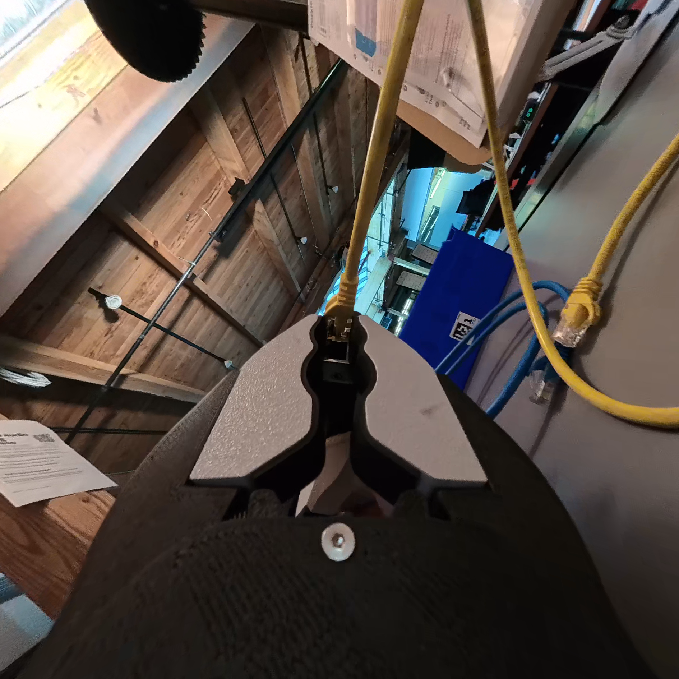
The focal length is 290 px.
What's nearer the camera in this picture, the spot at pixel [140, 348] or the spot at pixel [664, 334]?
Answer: spot at pixel [664, 334]
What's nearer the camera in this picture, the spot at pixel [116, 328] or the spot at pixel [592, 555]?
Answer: spot at pixel [592, 555]
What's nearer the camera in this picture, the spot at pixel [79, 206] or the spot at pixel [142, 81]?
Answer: spot at pixel [79, 206]
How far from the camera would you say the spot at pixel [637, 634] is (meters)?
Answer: 0.08
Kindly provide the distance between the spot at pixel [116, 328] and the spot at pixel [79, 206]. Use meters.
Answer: 1.92
